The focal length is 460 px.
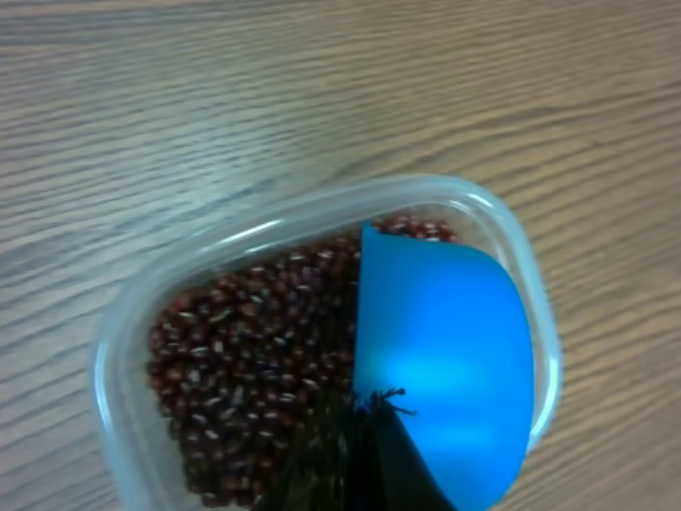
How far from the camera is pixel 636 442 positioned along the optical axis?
0.887 feet

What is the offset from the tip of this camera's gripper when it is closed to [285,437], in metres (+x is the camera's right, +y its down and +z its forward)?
(-0.026, 0.036, 0.083)

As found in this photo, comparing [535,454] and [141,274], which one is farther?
[535,454]

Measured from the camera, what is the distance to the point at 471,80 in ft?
0.835

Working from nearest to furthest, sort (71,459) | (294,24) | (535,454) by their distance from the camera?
(71,459) → (294,24) → (535,454)

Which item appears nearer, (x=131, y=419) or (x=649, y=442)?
(x=131, y=419)

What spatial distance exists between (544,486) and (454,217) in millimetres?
176

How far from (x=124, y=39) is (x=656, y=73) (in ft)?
1.030

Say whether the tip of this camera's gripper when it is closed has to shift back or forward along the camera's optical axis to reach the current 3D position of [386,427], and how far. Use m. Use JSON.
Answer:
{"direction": "back", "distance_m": 0.019}

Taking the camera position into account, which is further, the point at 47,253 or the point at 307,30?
the point at 307,30

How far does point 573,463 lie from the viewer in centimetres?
26.0

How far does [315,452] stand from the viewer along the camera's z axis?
6.8 centimetres

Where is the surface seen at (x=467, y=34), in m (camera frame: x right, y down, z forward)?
(0.072, -0.125, 0.255)

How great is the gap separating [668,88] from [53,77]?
1.157ft

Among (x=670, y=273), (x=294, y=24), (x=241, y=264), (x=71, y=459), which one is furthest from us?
(x=670, y=273)

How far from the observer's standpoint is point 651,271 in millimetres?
278

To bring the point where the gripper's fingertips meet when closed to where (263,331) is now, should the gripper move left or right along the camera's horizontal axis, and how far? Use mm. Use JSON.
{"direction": "left", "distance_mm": 35}

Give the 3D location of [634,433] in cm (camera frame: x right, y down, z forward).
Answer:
(18.0, 10.9, 27.0)

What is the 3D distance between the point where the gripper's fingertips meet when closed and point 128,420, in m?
0.087

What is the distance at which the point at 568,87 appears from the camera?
10.61 inches

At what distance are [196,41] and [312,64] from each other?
0.184 ft

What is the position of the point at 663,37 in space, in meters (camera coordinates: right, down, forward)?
(0.214, -0.144, 0.289)

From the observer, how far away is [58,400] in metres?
0.202

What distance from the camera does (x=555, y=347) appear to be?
178 mm

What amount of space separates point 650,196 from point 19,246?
344mm

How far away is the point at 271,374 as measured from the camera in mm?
180

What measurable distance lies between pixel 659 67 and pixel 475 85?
13.9cm
